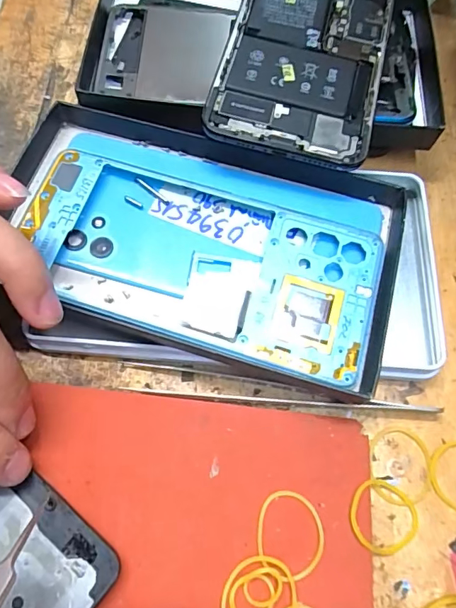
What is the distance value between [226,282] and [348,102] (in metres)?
0.102

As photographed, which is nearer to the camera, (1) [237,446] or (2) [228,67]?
(1) [237,446]

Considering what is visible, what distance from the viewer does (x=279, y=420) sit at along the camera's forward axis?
195mm

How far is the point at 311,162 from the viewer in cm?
20.2

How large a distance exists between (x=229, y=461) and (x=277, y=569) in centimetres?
4.0

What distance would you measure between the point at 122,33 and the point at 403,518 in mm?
270

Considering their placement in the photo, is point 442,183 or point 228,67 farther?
point 442,183

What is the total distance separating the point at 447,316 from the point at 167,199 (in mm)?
142

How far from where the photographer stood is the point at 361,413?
20.4cm

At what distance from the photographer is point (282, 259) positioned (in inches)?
7.84

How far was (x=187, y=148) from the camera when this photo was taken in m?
0.220

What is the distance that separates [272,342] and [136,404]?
0.063m

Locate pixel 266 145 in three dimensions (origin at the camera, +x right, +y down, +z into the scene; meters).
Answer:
(0.017, -0.070, 0.199)

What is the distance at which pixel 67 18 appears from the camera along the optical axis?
0.272 metres

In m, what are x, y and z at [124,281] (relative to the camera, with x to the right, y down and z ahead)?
(-0.046, -0.010, 0.200)

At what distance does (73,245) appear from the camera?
20.3 centimetres

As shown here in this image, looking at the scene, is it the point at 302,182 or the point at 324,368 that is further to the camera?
the point at 302,182

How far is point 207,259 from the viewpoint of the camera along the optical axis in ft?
0.660

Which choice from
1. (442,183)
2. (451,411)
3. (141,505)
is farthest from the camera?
(442,183)

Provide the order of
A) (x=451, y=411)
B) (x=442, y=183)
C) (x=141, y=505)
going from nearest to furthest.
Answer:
(x=141, y=505)
(x=451, y=411)
(x=442, y=183)

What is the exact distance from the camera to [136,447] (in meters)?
0.189

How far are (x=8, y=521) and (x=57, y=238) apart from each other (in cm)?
11.3

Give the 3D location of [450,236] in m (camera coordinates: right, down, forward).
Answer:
(0.111, -0.034, 0.232)
